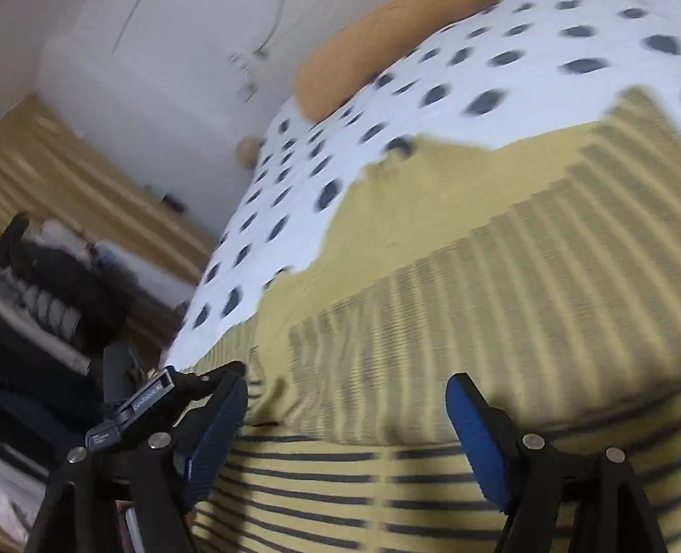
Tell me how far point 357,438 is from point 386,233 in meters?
0.18

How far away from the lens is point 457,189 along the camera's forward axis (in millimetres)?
250

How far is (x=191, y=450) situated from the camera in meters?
0.07

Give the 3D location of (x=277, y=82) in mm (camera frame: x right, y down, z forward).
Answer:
(-359, -1111, 1526)

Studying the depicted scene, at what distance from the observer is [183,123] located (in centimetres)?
165.0

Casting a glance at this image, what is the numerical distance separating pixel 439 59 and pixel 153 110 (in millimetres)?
1809

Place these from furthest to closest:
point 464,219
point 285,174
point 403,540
point 285,174 > point 464,219 > point 403,540

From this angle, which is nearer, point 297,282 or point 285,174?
point 297,282

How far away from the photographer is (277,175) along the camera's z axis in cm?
89.1

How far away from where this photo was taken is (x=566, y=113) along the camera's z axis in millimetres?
196

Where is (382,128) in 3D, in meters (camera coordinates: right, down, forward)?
(0.070, -0.255, 0.496)

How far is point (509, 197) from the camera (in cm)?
19.9

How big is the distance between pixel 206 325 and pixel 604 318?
604 millimetres

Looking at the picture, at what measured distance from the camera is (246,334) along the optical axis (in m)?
0.40

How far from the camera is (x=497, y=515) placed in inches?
4.01

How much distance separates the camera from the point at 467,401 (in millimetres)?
89

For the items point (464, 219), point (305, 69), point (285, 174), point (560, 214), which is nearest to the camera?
point (560, 214)

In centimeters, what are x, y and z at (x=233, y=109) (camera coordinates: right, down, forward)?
(-66.3, -104.5, 168.3)

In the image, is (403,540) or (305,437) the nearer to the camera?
(403,540)

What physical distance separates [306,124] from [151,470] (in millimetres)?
1195

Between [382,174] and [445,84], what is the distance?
9.53 inches

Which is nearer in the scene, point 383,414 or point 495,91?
point 383,414

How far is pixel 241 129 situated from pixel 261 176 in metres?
0.98
